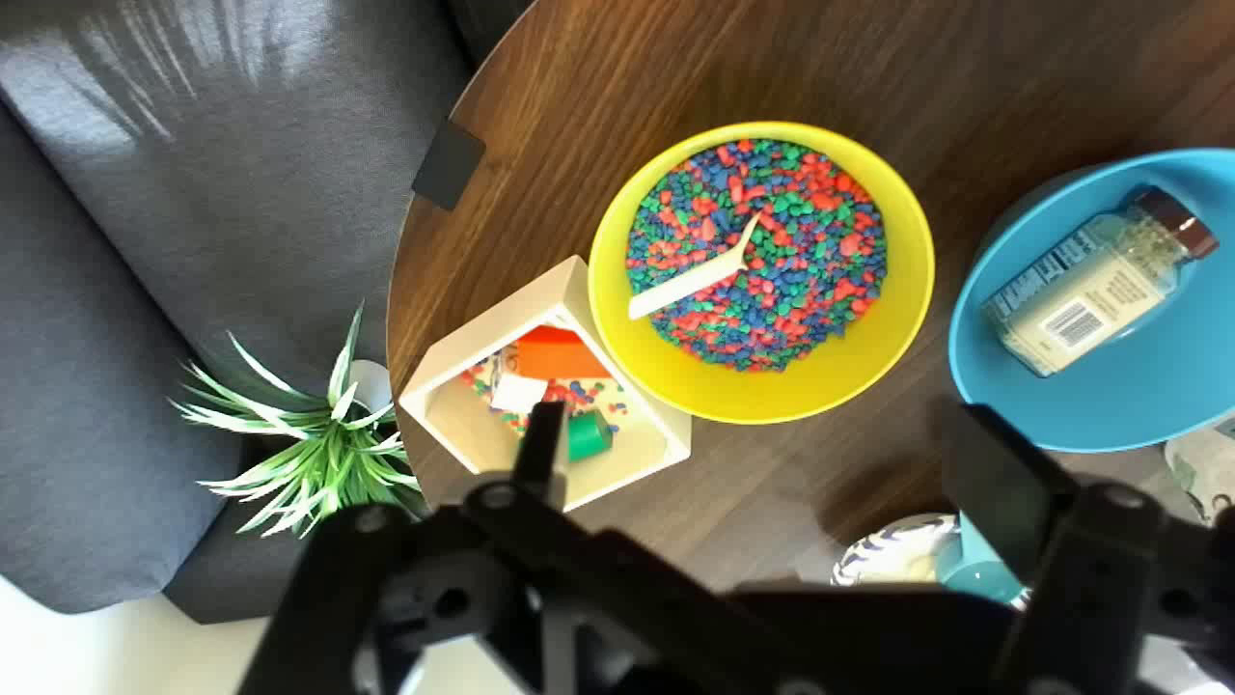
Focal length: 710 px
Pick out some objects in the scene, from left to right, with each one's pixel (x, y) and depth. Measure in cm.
- gray sofa: [177, 176], 116.0 cm
- green potted plant: [346, 451], 119.3 cm
- orange plastic object: [544, 352], 43.7 cm
- white box: [655, 435], 47.8 cm
- white plastic spoon: [704, 275], 33.3 cm
- yellow bowl: [837, 370], 41.0 cm
- spice jar: [1116, 266], 36.1 cm
- blue bowl: [1173, 375], 40.4 cm

